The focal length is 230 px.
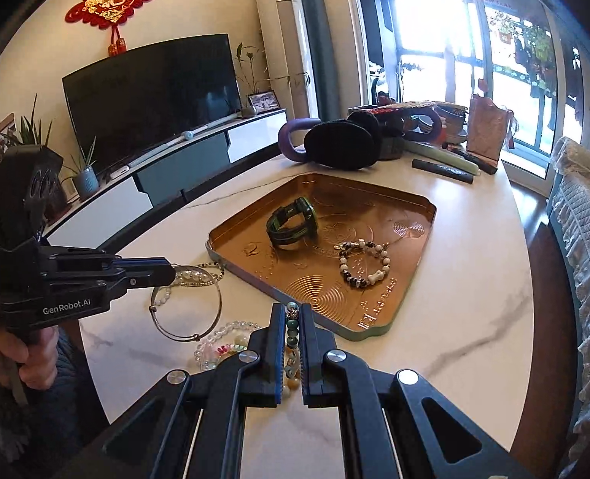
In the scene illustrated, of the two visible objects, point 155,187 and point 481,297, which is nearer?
point 481,297

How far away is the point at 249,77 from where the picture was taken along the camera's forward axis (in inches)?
55.86

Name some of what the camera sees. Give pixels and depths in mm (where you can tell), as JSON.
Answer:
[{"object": "green bead bracelet", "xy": [292, 333]}, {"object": "bangle", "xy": [186, 335]}, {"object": "bench", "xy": [464, 314], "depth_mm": 181}]

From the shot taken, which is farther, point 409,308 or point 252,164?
point 252,164

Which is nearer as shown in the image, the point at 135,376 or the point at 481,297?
the point at 135,376

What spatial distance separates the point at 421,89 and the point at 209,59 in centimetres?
293.4

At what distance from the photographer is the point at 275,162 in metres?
0.565

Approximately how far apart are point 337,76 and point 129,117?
1.755 metres

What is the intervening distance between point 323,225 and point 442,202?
0.219 metres

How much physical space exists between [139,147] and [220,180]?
1.909 feet

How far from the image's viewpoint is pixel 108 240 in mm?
917

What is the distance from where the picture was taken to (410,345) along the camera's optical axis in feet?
0.563

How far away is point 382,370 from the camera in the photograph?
160mm

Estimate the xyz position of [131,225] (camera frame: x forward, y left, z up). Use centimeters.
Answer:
(101.0, 85.3, 8.4)

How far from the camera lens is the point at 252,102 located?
4.751 ft

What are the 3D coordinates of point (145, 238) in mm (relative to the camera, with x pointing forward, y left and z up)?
(370, 276, 5)

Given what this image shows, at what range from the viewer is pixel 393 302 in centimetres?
21.0

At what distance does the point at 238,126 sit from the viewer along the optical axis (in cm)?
134.3
